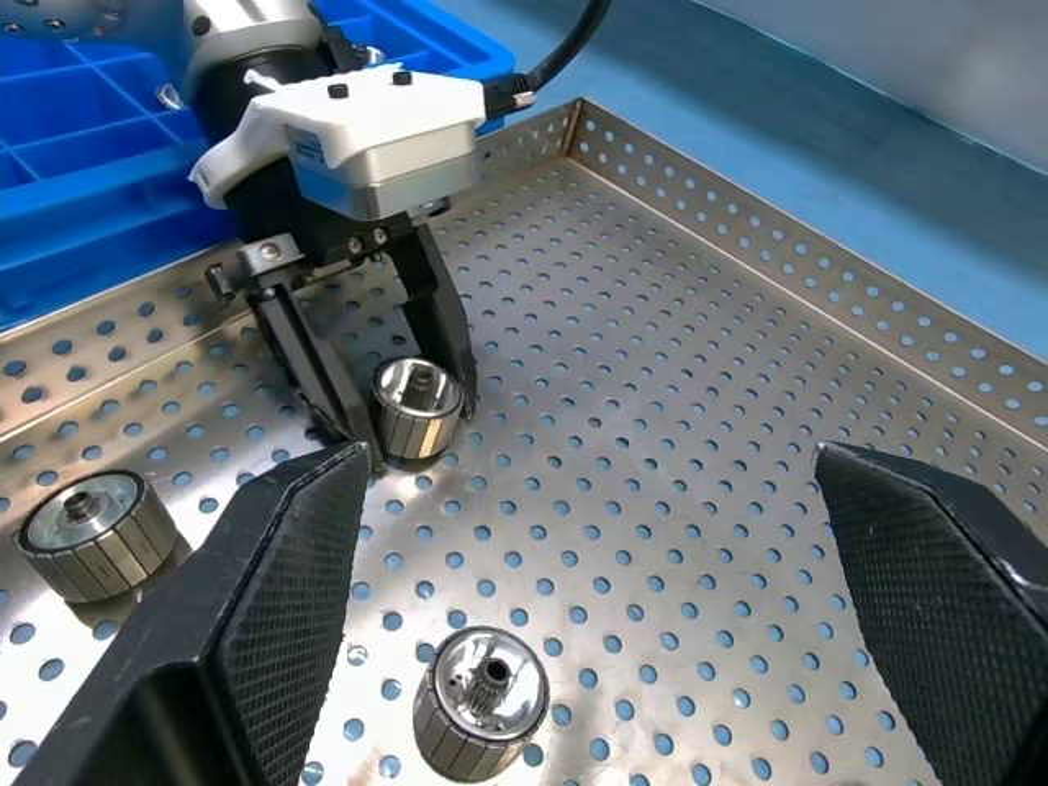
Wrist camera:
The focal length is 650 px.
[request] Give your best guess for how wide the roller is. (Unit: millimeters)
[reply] 29
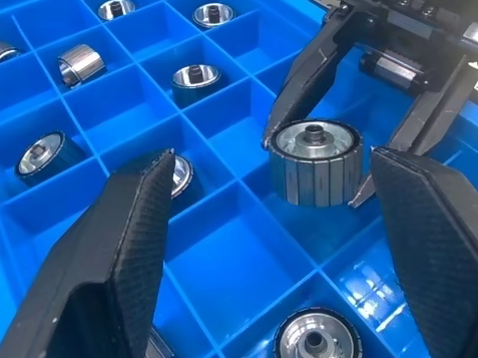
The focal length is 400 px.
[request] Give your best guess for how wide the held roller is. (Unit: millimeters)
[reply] 34
